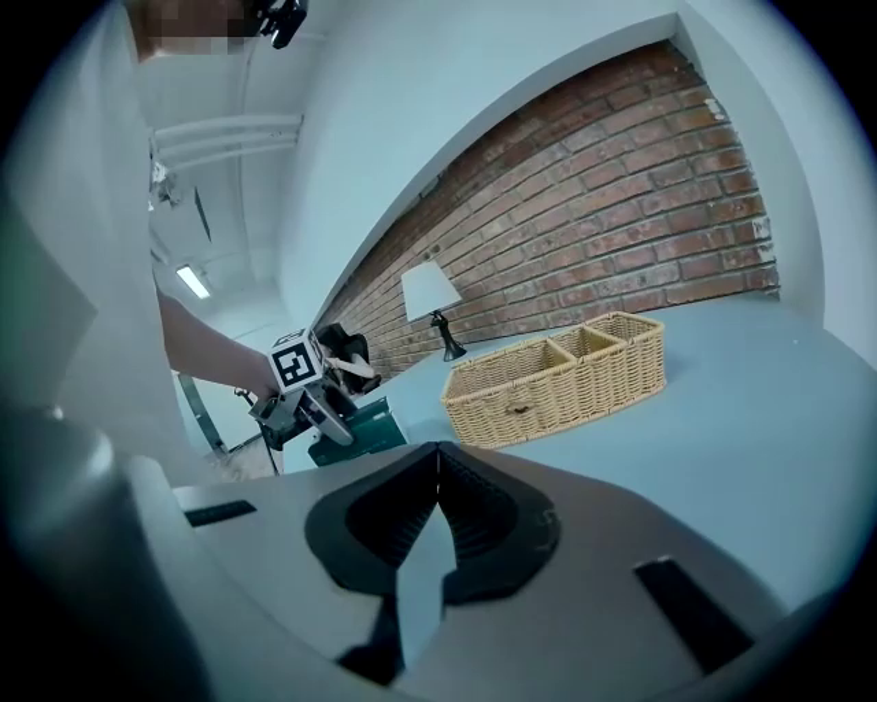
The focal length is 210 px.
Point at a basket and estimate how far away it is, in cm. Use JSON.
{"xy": [510, 395], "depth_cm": 23.7}
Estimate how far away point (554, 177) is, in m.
0.448
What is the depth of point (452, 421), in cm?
26.6
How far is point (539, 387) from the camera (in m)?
0.227
